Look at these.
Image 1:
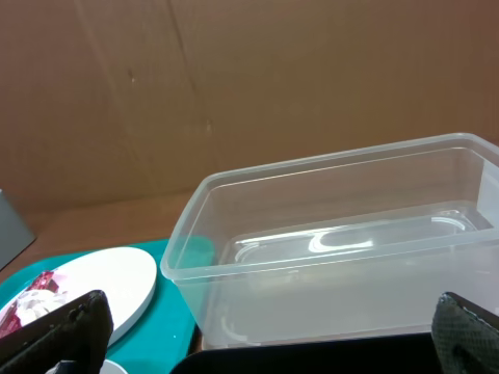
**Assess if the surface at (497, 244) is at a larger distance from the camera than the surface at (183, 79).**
no

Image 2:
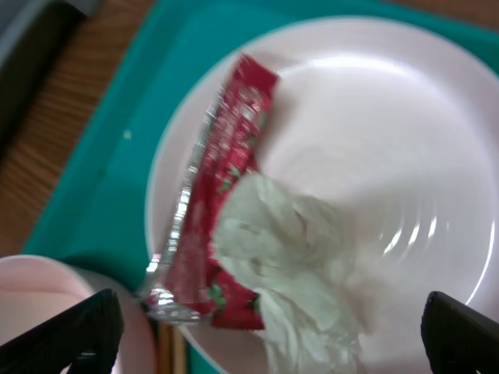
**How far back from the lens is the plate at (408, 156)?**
approx. 0.164 m

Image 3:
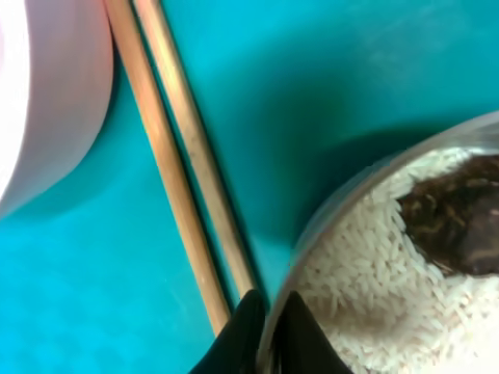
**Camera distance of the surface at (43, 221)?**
approx. 0.135 m

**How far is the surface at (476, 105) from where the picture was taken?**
approx. 0.096 m

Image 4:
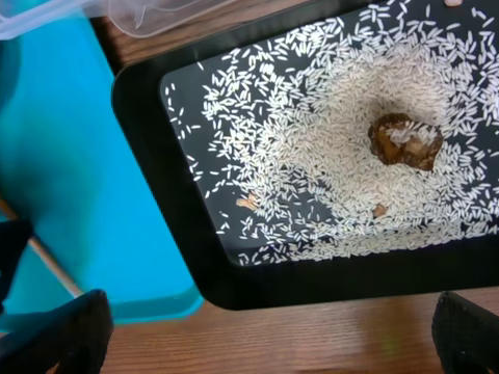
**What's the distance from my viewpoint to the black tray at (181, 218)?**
approx. 0.251 m

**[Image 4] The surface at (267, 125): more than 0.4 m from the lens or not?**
no

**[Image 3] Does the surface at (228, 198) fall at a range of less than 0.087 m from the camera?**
no

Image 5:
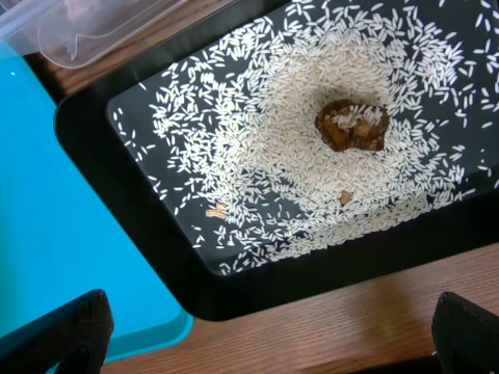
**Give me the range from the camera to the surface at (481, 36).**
approx. 0.184 m

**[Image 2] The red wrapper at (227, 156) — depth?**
approx. 0.168 m

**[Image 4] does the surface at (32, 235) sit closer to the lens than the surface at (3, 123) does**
no

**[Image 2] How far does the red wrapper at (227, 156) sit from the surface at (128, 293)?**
approx. 0.100 m

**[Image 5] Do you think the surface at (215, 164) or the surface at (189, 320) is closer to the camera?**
the surface at (215, 164)

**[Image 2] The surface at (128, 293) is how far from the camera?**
approx. 0.196 m

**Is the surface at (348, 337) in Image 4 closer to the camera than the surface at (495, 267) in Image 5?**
no

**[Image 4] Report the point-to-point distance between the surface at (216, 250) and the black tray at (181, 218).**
approx. 0.049 m

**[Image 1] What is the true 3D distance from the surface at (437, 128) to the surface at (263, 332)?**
approx. 0.466 m

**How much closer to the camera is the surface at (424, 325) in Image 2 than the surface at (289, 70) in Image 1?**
0.454 m

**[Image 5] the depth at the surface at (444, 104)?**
approx. 0.202 m

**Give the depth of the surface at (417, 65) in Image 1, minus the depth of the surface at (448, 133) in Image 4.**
0.312 m

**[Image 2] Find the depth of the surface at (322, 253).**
approx. 0.167 m

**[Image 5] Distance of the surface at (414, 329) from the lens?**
approx. 0.290 m

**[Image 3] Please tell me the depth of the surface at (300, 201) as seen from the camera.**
approx. 0.113 m

